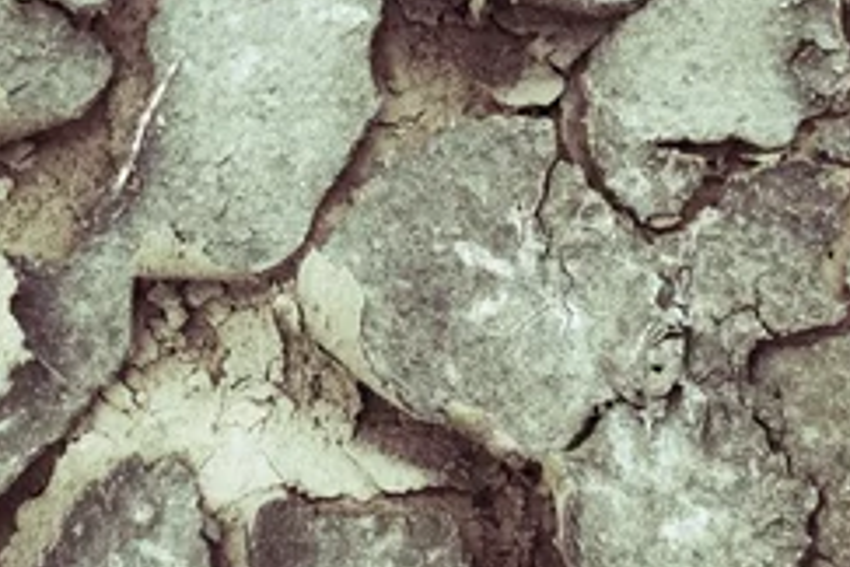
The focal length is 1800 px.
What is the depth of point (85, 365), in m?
0.319
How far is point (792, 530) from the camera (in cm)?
30.4
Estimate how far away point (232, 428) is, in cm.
31.8
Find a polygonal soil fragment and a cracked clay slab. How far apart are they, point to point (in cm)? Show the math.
Polygonal soil fragment: pixel (323, 5), depth ≈ 33.9 cm
Cracked clay slab: pixel (487, 288), depth ≈ 31.9 cm
Difference across the image ≈ 6.1 cm
Depth difference = 33.9 - 31.9 = 2.0 cm
Total distance = sqrt(difference across the image^2 + depth difference^2) = sqrt(6.1^2 + 2.0^2) = 6.4 cm
